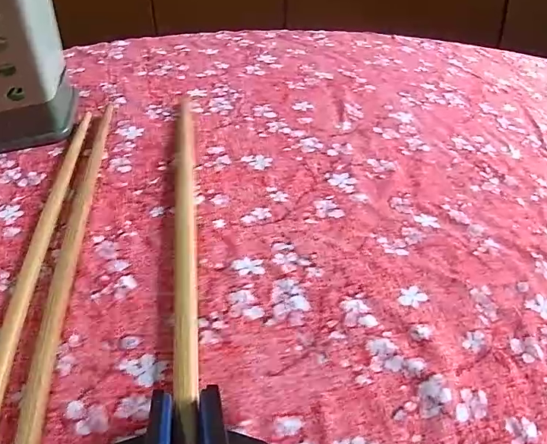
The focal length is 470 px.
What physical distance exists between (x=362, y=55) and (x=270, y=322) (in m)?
0.235

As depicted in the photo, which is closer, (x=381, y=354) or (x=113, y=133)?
(x=381, y=354)

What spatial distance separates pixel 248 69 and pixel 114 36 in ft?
3.801

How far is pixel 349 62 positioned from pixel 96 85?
165 mm

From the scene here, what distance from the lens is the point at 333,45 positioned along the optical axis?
1.069 feet

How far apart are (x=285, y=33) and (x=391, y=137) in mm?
148

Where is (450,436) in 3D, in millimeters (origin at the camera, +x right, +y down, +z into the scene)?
(55, 61, 122)

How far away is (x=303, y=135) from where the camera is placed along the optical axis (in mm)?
233

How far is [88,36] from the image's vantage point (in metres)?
1.231

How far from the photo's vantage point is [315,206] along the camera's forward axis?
0.636 ft

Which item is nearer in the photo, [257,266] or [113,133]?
[257,266]

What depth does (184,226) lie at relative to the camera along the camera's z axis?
17.5 cm

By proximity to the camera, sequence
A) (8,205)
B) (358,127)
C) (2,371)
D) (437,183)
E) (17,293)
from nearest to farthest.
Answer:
(2,371), (17,293), (8,205), (437,183), (358,127)

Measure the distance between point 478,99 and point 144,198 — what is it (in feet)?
0.739

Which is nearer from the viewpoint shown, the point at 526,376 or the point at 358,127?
the point at 526,376

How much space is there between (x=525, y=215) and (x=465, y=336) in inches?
3.44

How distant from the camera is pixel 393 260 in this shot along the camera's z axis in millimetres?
173

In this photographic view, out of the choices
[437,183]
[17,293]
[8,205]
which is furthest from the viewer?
[437,183]

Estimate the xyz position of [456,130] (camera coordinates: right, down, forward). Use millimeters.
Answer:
(105, -53, 251)

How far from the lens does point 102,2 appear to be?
1.175 m

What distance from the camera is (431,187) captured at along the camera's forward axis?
0.688 feet

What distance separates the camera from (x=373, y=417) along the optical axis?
12.7 cm

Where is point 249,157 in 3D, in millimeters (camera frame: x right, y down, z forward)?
(-11, -30, 216)
